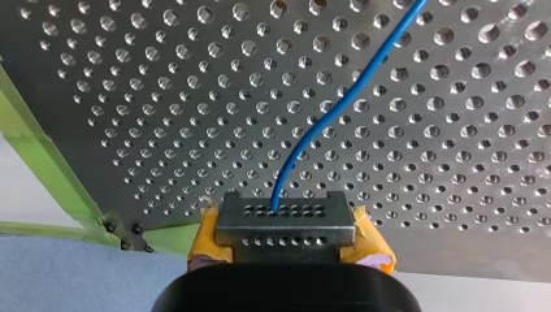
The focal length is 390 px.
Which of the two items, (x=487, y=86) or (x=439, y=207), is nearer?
(x=487, y=86)

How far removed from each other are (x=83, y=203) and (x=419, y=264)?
306mm

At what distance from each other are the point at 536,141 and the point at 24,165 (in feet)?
1.272

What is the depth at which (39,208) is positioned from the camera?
39.4cm

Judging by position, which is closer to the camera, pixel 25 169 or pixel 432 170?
pixel 432 170

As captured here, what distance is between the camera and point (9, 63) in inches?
10.26

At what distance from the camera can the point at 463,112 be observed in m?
0.223

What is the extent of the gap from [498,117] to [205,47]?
0.557ft

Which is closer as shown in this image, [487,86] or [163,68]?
[487,86]

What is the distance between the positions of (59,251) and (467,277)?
44.3 centimetres

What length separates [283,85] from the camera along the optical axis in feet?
0.762

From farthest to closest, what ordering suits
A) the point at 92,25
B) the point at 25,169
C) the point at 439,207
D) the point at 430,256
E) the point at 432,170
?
the point at 25,169
the point at 430,256
the point at 439,207
the point at 432,170
the point at 92,25

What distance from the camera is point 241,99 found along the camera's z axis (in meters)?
0.246

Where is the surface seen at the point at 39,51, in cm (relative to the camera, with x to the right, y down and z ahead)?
(-15.1, -7.3, 24.9)

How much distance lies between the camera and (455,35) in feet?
0.634

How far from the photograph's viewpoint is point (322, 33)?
20.5 centimetres

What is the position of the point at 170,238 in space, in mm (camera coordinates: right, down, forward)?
(-100, 67, 370)

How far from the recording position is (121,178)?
1.077 ft

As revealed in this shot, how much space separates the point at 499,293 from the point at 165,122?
328mm

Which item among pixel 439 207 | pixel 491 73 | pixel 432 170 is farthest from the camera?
pixel 439 207

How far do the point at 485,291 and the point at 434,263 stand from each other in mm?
77

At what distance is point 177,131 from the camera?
277 mm

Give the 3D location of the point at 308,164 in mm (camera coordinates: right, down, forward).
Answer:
(22, -2, 275)
